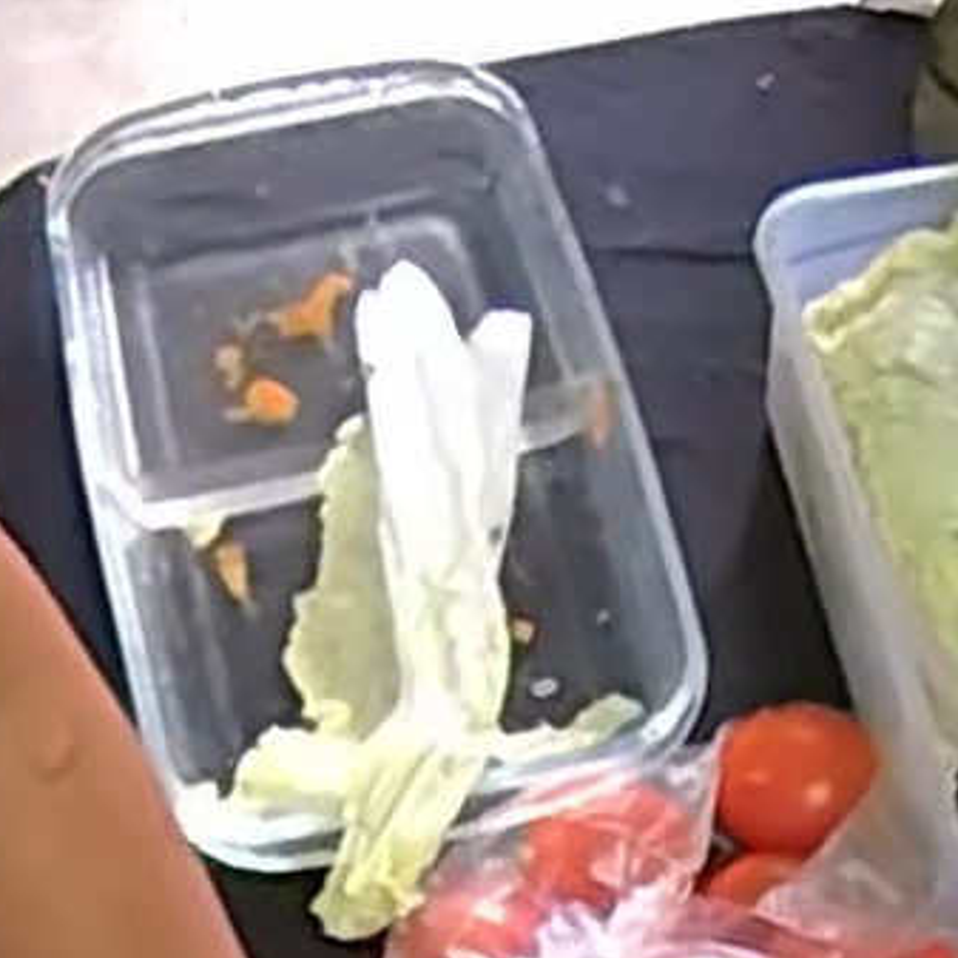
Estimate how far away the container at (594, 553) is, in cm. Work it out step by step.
Opposite edges: (264, 80), (477, 806)
Real span ≈ 25.7 cm
Span in the image = √((477 - 264)² + (806 - 80)²) = 757 px
Focal length ≈ 2190 px
Depth = focal length × real span / span in the image = 2190 × 25.7 / 757 = 74.4 cm
